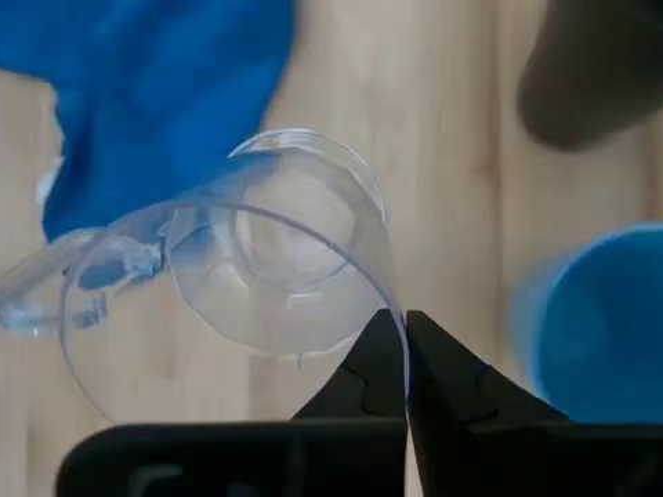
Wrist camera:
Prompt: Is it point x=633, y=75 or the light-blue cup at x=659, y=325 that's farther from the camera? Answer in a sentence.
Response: Of point x=633, y=75 and the light-blue cup at x=659, y=325, the one sitting further away is the light-blue cup at x=659, y=325.

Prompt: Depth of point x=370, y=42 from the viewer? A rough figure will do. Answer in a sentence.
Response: Point x=370, y=42 sits 26 centimeters from the camera.

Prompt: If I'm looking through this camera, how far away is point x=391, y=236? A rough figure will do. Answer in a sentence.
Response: The z-distance from the camera to point x=391, y=236 is 25 centimeters.

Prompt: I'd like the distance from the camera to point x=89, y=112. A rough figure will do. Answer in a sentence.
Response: From the lens, point x=89, y=112 is about 28 centimeters away.

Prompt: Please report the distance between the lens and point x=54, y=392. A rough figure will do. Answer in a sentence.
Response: In this image, the depth of point x=54, y=392 is roughly 28 centimeters.

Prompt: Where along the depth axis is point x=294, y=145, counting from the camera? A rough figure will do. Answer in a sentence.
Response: Relative to the camera, point x=294, y=145 sits at a depth of 26 centimeters.

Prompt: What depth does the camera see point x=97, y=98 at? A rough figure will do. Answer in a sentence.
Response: Point x=97, y=98 has a depth from the camera of 28 centimeters.

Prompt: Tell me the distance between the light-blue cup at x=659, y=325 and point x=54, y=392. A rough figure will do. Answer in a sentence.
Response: The light-blue cup at x=659, y=325 and point x=54, y=392 sit about 32 centimeters from each other.

